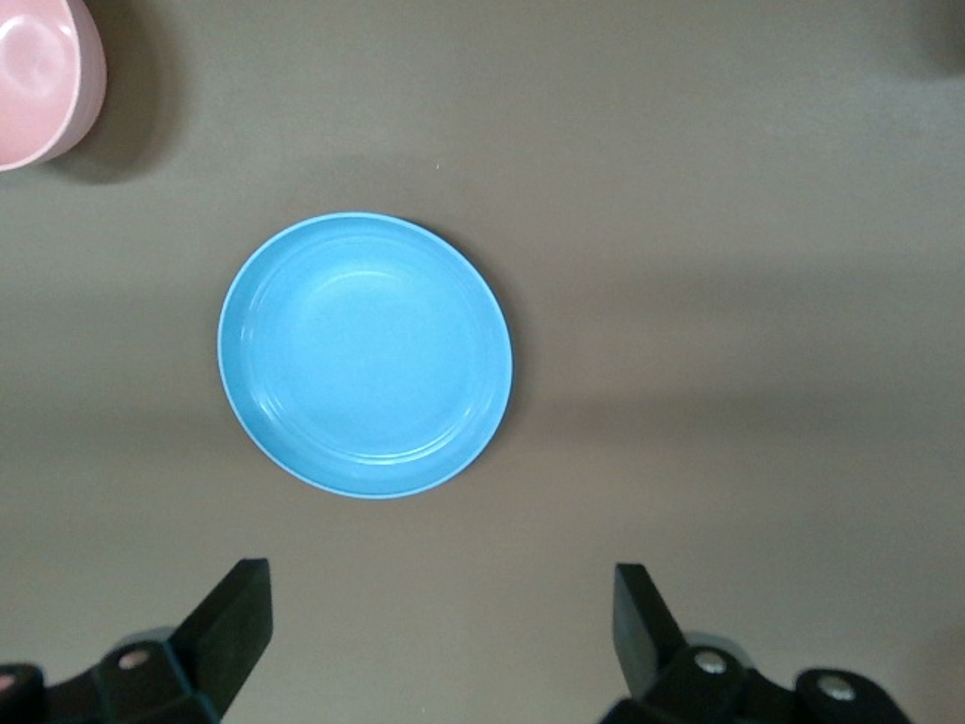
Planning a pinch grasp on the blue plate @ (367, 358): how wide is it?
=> 19.8 cm.
